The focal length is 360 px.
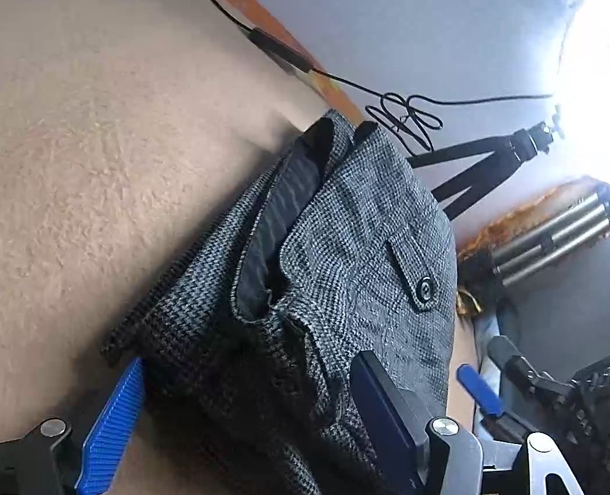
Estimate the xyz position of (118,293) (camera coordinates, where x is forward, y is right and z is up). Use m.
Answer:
(0.124, -0.072, -0.018)

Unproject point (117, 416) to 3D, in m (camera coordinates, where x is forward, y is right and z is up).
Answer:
(0.080, -0.050, -0.047)

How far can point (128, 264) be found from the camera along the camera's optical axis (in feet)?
0.43

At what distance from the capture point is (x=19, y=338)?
0.287 feet

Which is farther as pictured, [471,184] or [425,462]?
[471,184]

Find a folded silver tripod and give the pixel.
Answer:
(564, 225)

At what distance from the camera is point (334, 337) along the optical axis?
13.7 centimetres

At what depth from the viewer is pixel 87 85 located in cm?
14.2

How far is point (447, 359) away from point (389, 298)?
0.08 m

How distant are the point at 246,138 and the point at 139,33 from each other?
10.4cm

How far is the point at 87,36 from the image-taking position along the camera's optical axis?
15.1 centimetres

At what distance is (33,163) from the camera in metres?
0.11

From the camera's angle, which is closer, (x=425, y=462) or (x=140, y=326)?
(x=425, y=462)

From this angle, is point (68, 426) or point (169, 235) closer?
point (68, 426)

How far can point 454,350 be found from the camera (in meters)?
0.39

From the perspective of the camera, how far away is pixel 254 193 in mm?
175

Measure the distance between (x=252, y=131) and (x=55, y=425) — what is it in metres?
0.21

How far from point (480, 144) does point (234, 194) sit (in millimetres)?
269
